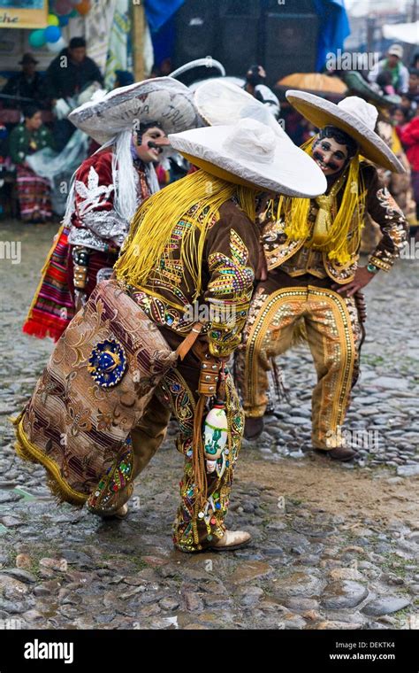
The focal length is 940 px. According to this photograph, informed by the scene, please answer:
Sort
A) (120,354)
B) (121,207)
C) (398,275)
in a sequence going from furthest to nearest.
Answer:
(398,275) → (121,207) → (120,354)

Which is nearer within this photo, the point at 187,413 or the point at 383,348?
the point at 187,413

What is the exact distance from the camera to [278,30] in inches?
498

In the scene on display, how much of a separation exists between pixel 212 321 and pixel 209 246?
11.8 inches

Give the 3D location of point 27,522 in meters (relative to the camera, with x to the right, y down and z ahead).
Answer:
(-0.85, 0.87, 4.36)

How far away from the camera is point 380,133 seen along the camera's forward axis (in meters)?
10.6

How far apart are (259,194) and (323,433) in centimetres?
207

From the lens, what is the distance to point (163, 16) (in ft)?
41.1

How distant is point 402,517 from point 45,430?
1.89m

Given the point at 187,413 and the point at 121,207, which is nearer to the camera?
the point at 187,413

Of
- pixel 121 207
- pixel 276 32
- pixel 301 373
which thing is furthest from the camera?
pixel 276 32

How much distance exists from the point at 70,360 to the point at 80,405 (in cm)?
19

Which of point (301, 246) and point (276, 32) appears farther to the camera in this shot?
point (276, 32)

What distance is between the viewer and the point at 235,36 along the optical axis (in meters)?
12.5

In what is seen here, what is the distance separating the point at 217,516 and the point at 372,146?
2.26 meters

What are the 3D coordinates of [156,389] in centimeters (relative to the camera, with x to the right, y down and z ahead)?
(-22, 22, 399)

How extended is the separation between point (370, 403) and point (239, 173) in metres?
3.10

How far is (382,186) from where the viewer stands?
5.38m

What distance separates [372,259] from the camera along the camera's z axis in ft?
17.9

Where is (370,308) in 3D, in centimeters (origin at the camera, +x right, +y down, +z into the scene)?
(155, -27, 898)

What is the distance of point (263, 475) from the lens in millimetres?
5188

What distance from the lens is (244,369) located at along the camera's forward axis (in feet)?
18.3

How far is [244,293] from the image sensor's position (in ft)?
12.1
